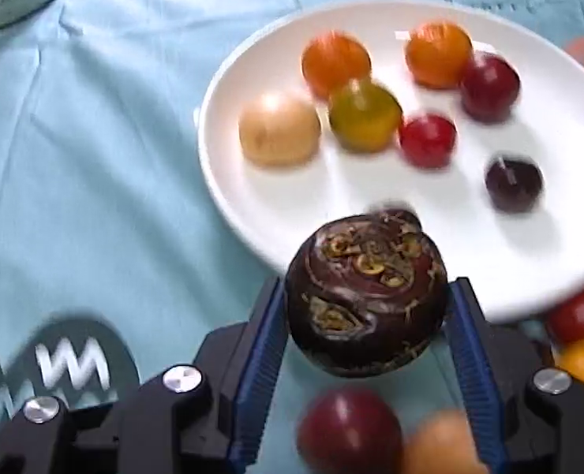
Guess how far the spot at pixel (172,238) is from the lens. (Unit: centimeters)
25.4 cm
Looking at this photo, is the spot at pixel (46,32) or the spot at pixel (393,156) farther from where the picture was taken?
the spot at pixel (46,32)
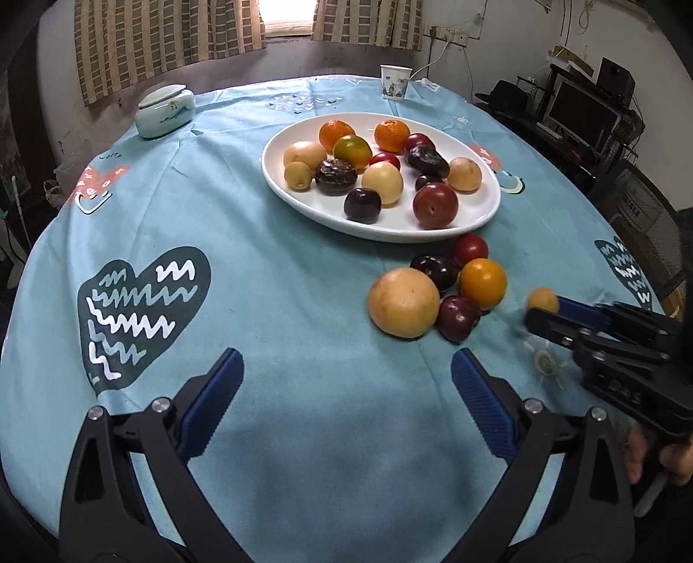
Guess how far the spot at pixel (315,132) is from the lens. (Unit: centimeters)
30.4 cm
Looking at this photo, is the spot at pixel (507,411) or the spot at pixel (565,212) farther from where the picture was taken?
the spot at pixel (565,212)
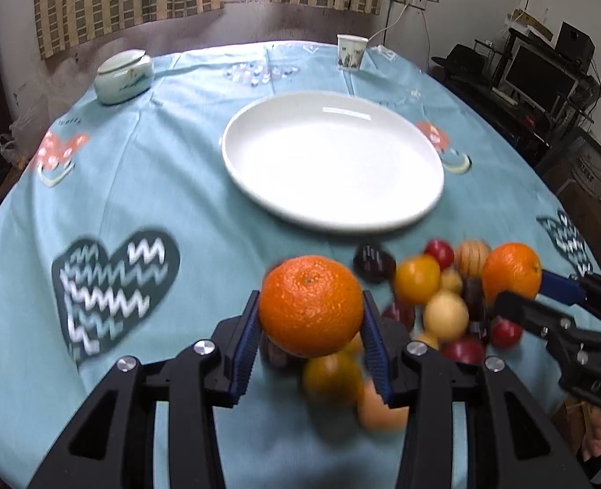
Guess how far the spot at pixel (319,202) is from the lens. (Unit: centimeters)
26.2 cm
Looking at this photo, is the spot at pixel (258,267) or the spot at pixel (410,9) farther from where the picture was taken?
the spot at pixel (410,9)
